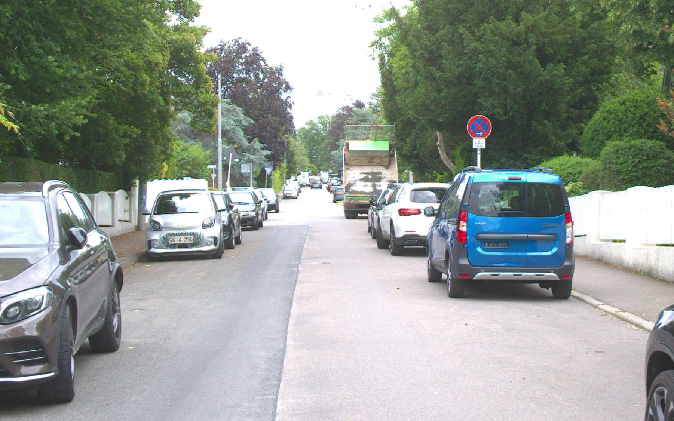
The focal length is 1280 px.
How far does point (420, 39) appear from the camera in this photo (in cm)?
4258

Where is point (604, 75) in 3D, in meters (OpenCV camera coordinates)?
(9.22, -4.63, 44.19)

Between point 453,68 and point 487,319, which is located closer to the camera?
point 487,319

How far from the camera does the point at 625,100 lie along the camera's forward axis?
4278 centimetres

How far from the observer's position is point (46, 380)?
8759 millimetres

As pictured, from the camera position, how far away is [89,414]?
28.9 ft

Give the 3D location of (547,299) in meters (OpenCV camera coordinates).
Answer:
(2.96, 1.25, 18.01)

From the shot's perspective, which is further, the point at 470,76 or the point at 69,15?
the point at 470,76

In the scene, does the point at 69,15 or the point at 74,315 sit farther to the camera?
the point at 69,15

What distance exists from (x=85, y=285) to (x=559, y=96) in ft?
112

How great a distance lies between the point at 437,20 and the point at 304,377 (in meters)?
36.5

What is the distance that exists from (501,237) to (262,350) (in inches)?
234

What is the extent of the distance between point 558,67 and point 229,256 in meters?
17.3

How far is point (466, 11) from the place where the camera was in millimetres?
43177

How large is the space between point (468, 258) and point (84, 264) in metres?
8.26

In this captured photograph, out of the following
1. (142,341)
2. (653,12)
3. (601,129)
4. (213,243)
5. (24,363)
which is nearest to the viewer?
(24,363)

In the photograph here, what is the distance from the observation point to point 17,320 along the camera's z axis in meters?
8.77

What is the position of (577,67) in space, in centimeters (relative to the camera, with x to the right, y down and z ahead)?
(812, -479, 4322)

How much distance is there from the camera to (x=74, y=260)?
9943 millimetres

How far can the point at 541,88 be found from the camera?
4087 centimetres

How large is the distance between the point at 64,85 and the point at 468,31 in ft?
70.6

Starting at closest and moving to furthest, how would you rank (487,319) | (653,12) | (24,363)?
(24,363)
(487,319)
(653,12)

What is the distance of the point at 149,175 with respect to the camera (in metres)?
41.9
